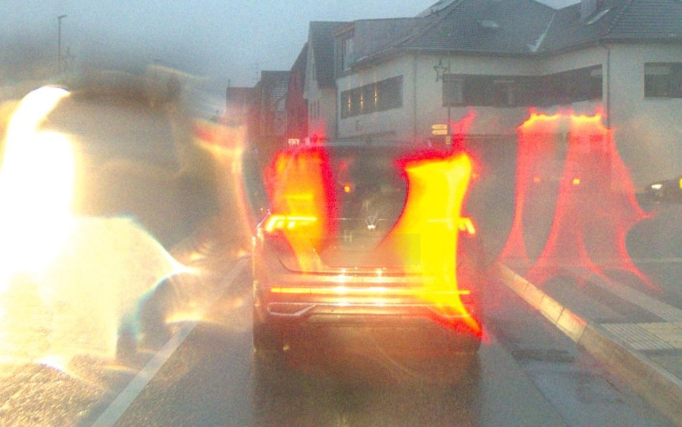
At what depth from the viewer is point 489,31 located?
6201 cm

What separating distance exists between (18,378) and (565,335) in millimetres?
4784

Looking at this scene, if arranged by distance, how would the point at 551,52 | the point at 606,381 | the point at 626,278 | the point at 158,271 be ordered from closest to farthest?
the point at 606,381
the point at 626,278
the point at 158,271
the point at 551,52

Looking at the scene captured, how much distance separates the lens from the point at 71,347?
28.3 ft

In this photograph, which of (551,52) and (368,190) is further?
(551,52)

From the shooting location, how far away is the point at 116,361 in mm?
8038

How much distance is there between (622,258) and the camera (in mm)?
14315

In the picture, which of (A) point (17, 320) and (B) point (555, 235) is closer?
(A) point (17, 320)

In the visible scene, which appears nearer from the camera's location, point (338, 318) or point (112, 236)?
point (338, 318)

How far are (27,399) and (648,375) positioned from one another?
4098 millimetres

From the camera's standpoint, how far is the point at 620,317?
9112 mm

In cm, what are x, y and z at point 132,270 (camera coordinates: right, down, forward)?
(-263, 68, 1363)

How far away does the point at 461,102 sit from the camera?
60.3 meters

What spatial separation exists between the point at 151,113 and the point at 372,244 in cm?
862

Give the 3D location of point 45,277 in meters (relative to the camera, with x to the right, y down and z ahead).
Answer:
(-3.44, 0.70, 12.60)

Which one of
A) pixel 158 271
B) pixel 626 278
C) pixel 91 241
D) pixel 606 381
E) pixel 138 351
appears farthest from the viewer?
pixel 91 241

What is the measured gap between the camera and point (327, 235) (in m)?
7.75

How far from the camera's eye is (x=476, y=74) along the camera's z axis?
6021 centimetres

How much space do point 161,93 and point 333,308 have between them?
8498 mm

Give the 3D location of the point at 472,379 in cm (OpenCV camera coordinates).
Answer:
(91, 110, 757)

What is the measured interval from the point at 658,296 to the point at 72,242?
34.3 ft

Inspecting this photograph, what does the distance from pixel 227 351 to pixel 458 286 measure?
74.5 inches

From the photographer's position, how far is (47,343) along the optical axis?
8713 mm
